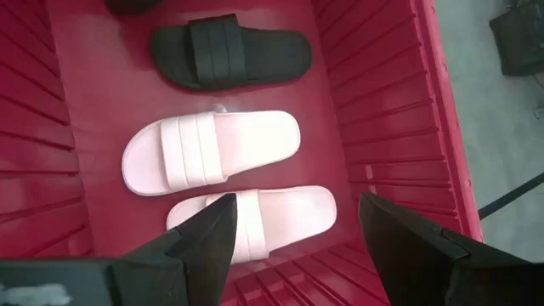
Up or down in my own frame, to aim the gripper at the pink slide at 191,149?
In the gripper frame, the vertical direction toward the pink slide at 191,149 is down.
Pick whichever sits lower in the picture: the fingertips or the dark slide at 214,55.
In the picture, the fingertips appear lower than the dark slide at 214,55.
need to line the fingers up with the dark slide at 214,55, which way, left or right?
To reach the dark slide at 214,55, the hand has to go left.
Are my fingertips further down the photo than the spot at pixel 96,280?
No.
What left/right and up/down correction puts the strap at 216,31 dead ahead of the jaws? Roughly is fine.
To aim the arm at the strap at 216,31, jog it 92 millimeters to the left and 81 millimeters up.
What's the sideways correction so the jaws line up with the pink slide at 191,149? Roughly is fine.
Seen from the wrist camera, the pink slide at 191,149 is offset from the fingertips by 116 millimeters to the left.
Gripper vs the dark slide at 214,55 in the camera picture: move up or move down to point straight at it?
For the jaws to point directly at the dark slide at 214,55, the camera frame direction is up.
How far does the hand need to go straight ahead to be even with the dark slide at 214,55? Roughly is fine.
The approach-axis offset between the TCP and the dark slide at 214,55 is 309 millimeters.
